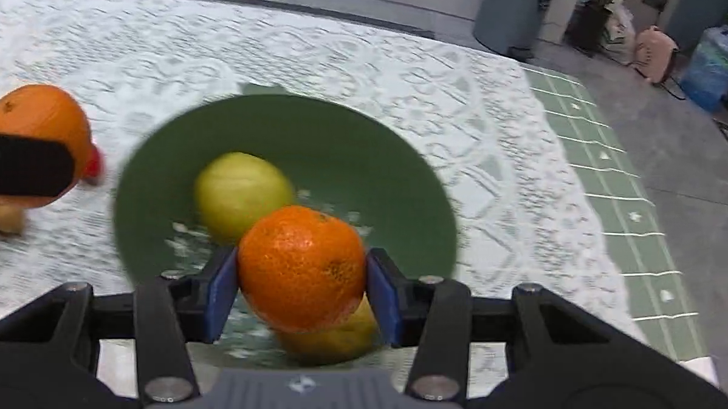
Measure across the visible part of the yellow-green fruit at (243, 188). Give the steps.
Real span ≈ 5.9 cm
Endpoints: (200, 218), (275, 167)
Span in pixels = sqrt((275 - 200)^2 + (218 - 167)^2) = 91 px
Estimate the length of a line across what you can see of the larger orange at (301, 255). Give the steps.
Real span ≈ 4.0 cm
Endpoints: (301, 207), (301, 332)
Span in pixels = 332 - 207 = 125 px
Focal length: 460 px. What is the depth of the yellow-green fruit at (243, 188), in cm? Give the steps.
Depth = focal length * real span / span in pixels = 460 * 5.9 / 91 = 29.8 cm
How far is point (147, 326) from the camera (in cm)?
7.7
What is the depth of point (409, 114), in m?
0.466
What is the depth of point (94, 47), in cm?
49.0
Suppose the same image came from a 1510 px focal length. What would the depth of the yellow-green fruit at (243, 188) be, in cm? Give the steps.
Depth = focal length * real span / span in pixels = 1510 * 5.9 / 91 = 97.9 cm
